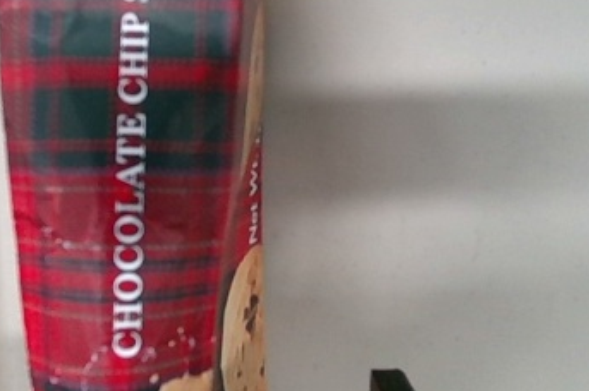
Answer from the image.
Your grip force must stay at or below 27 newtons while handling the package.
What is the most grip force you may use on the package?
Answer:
27 newtons
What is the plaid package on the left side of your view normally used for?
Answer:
holding chocolate chip cookies
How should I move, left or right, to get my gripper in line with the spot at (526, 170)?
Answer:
The spot at (526, 170)? right.
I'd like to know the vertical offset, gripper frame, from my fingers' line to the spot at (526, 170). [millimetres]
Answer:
Estimate: 45 mm up.
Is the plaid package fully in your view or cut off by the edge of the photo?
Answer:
It is cut off by the edge of the photo.
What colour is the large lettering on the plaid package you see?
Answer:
white
